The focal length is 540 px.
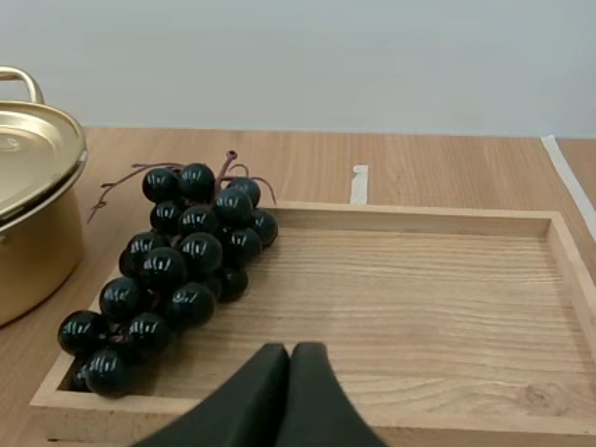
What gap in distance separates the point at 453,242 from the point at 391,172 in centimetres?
10.5

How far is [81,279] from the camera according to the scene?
334 mm

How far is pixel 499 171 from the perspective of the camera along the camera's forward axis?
0.411 m

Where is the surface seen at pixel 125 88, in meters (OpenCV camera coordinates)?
(-0.147, -0.117, 0.479)

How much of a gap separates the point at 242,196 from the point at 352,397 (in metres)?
0.118

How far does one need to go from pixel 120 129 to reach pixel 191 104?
71 millimetres

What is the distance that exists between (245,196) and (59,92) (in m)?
0.286

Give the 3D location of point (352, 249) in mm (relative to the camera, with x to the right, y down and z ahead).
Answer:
(34, 16, 330)

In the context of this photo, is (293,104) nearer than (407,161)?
No

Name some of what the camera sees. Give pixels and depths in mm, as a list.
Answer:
- tray (461, 315): 279 mm
- grapes (177, 265): 246 mm

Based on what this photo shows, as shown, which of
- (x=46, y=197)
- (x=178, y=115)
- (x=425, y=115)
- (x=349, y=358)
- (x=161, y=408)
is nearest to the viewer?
(x=161, y=408)

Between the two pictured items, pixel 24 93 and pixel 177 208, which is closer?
pixel 177 208

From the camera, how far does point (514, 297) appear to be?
28.7cm

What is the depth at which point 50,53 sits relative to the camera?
0.469m

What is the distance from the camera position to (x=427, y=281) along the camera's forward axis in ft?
0.994

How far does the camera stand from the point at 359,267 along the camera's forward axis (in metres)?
0.315

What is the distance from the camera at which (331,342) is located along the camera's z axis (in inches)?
10.68

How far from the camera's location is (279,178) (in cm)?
41.8
